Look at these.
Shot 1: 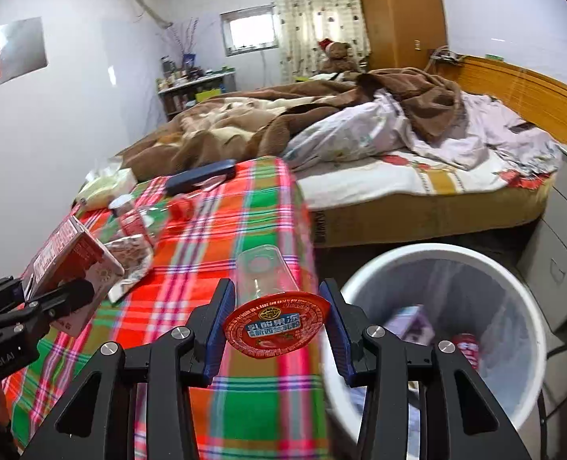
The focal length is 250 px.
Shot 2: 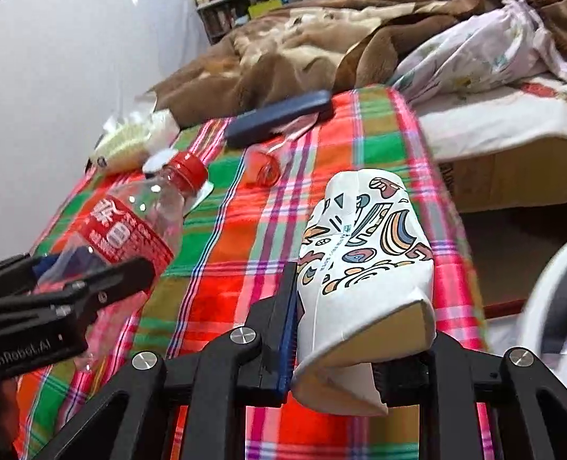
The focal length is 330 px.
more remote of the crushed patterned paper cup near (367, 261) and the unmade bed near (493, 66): the unmade bed
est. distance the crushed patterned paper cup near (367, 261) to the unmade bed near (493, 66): 634mm
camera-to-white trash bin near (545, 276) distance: 154mm
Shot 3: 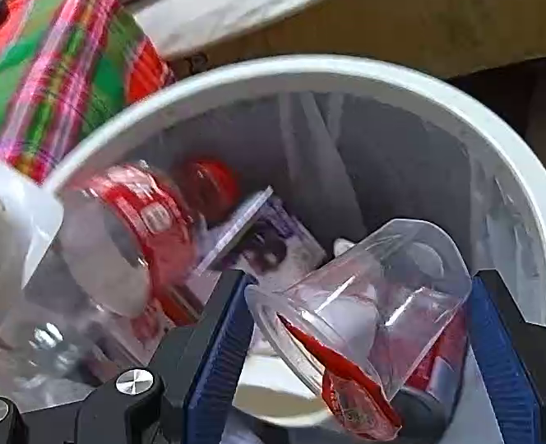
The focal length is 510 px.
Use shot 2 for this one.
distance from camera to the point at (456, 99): 527mm
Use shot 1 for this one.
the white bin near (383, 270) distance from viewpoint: 239mm
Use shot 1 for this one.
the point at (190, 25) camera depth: 1785mm
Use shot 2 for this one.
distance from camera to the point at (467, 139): 466mm
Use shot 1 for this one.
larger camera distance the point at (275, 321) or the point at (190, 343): the point at (275, 321)
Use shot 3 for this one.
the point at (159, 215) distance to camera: 202mm
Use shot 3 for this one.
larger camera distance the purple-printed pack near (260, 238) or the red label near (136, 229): the purple-printed pack
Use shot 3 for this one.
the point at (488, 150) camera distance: 179mm
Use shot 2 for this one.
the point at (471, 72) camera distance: 489mm
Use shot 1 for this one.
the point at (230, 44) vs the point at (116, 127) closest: the point at (116, 127)
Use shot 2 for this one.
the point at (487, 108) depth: 485mm
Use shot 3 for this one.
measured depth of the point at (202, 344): 94mm
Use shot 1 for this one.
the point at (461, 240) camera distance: 853mm
